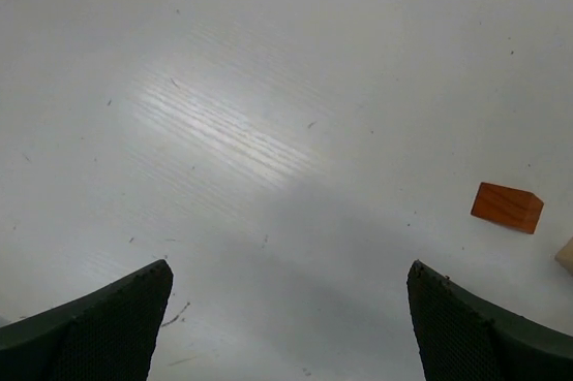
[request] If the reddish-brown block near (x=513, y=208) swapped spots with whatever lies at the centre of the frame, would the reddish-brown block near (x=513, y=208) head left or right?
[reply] Left.
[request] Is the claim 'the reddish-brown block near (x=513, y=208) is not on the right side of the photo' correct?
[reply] No.
